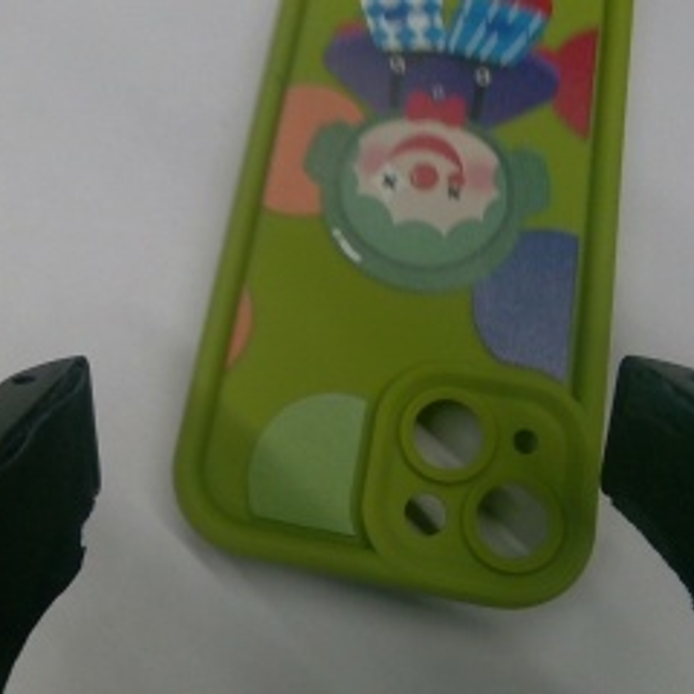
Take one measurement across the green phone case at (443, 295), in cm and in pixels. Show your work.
Real span ~ 8.0 cm
Endpoints: (215, 281), (610, 306)
Span in pixels = sqrt((610 - 215)**2 + (306 - 281)**2) = 396 px
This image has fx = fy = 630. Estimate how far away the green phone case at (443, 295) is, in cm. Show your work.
Distance = focal length * real span / span in pixels = 630 * 8.0 / 396 = 12.7 cm
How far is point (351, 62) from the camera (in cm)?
14.1
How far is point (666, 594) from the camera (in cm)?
11.9
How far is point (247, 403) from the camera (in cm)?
12.4
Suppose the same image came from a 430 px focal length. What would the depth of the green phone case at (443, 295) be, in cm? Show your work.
Distance = focal length * real span / span in pixels = 430 * 8.0 / 396 = 8.7 cm
